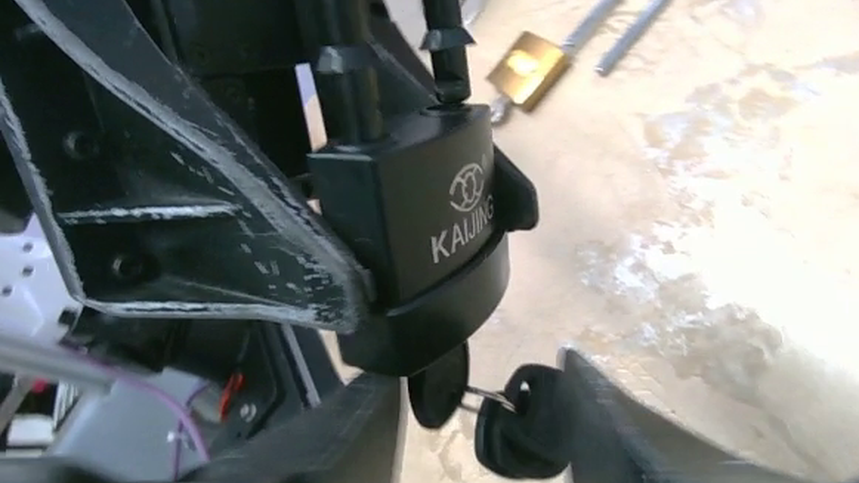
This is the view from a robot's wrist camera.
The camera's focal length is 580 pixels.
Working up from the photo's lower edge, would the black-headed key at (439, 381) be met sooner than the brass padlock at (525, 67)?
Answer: yes
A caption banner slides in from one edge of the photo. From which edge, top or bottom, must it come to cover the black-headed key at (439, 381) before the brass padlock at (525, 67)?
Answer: bottom
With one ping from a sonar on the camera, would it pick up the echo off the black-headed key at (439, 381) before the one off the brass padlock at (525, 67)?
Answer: yes
